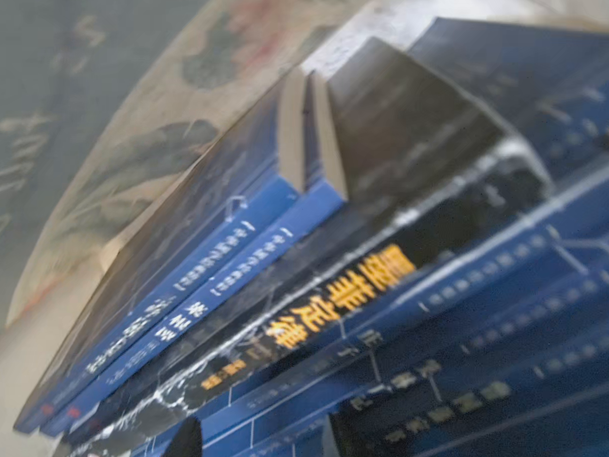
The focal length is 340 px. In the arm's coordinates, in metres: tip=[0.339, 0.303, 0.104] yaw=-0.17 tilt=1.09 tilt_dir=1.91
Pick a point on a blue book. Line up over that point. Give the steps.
Blue book: at (326, 195)
Spot straight below the gripper: (280, 423)
Error right in the image: about 0.038 m
Error up in the image: about 0.045 m
Image right, in the arm's axes = (cos(yaw), sin(yaw)) = (cos(-0.17), sin(-0.17)) = (0.986, -0.169)
Image up, in the arm's axes = (-sin(yaw), cos(yaw)) = (0.169, 0.986)
Move = error right * image right + error up * image up = 0.038 * (0.986, -0.169) + 0.045 * (0.169, 0.986) = (0.045, 0.038) m
New position = tip + move = (0.339, 0.303) + (0.045, 0.038) = (0.384, 0.341) m
Distance to move = sqrt(0.045^2 + 0.038^2) = 0.059 m
Already lined up (within 0.02 m)? 0.059 >= 0.02, so no
